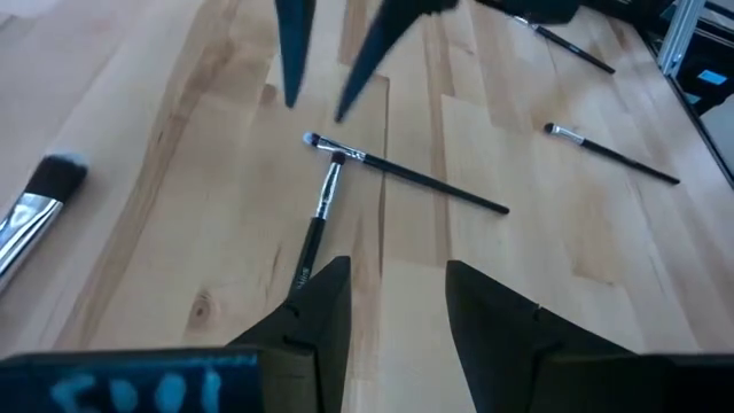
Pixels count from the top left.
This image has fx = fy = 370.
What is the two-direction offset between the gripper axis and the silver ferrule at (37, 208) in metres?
left 0.151 m, then up 0.003 m
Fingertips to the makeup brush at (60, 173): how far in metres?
about 0.162 m
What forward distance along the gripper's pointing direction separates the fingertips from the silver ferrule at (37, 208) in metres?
about 0.049 m
